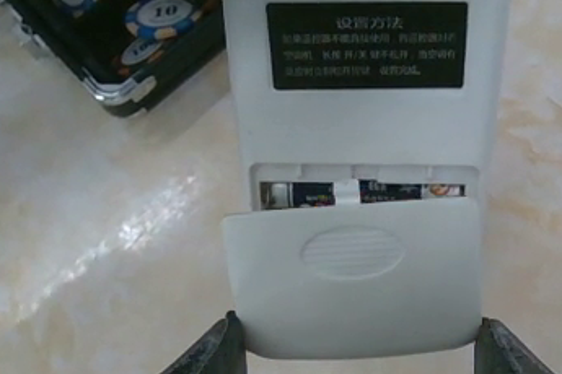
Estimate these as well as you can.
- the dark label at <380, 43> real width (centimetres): 1.6
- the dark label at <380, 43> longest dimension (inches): 1.4
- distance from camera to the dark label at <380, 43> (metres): 0.132
